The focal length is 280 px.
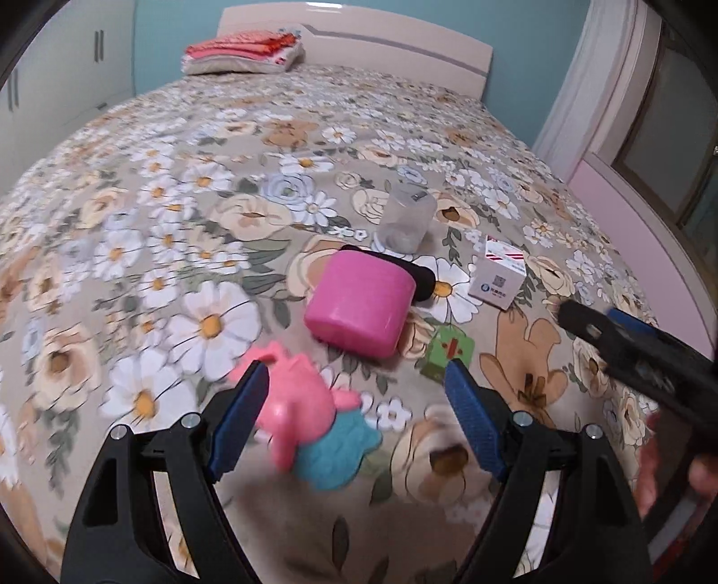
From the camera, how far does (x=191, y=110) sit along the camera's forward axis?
52.4 cm

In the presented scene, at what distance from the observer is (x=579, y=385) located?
0.20 m

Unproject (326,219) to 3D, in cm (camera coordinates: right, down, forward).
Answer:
(-3.1, -7.9, 28.0)

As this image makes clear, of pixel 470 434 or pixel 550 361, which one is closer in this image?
pixel 470 434

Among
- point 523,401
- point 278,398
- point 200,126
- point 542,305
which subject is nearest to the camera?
point 278,398

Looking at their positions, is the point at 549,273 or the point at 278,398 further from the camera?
the point at 549,273

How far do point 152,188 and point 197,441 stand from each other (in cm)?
34.1

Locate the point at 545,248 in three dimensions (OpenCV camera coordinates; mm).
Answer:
(290, -70, 344)

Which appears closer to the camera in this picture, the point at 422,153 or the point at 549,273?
the point at 549,273

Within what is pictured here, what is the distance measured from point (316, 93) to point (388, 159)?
0.57 metres

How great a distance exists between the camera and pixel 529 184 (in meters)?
0.53

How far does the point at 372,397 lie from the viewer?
0.568ft

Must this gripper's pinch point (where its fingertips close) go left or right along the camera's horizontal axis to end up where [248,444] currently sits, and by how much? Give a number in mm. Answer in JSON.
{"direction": "left", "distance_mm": 63}

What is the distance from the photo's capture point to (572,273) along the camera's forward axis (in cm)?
31.8

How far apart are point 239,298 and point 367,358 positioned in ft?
0.35

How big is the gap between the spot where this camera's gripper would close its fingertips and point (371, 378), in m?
0.06

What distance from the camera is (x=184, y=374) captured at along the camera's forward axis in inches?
6.00

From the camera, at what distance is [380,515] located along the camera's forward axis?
4.74 inches

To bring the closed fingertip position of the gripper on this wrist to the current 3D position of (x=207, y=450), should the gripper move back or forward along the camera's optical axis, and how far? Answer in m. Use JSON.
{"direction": "back", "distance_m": 0.067}

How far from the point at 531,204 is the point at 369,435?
520mm

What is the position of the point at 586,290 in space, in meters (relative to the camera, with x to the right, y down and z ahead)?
(0.341, -0.006, 0.301)

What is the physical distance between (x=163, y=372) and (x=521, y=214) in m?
0.52

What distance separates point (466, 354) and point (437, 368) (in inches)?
0.92

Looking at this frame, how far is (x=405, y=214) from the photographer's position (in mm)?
238

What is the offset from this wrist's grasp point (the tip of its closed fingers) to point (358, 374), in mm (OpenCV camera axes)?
(2, 20, 53)

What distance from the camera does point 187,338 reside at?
16.8 cm

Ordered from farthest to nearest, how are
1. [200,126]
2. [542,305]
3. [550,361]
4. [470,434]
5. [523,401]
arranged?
[200,126] > [542,305] > [550,361] > [523,401] > [470,434]
